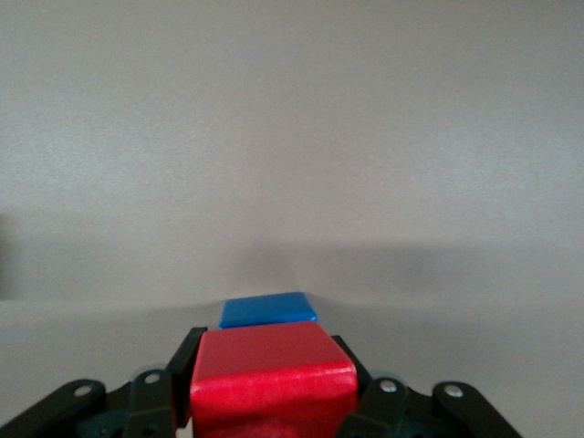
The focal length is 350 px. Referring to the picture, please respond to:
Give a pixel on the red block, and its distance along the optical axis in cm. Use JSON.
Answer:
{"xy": [273, 382], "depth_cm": 10.7}

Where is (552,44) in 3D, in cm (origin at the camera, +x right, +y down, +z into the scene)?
(17.6, -12.0, 23.9)

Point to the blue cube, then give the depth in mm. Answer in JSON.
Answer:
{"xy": [266, 310], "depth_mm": 186}

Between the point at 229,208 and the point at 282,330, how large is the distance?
0.099m

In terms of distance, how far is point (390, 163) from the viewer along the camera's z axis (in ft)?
0.750

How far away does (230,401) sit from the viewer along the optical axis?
106 mm

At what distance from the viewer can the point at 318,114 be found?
223 millimetres

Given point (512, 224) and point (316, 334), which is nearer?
point (316, 334)

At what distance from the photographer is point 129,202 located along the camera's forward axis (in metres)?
0.212

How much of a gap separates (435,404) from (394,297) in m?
0.132

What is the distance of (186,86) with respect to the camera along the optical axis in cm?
21.4

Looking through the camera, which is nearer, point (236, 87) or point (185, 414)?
point (185, 414)

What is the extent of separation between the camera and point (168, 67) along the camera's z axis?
0.696 ft

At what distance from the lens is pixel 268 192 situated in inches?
8.70

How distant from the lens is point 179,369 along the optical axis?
4.84 inches

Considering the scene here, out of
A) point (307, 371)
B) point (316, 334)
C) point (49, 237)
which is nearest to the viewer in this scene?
point (307, 371)

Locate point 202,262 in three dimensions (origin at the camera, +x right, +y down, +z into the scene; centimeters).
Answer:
(-5.7, 2.6, 21.8)

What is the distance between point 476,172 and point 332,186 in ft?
0.325
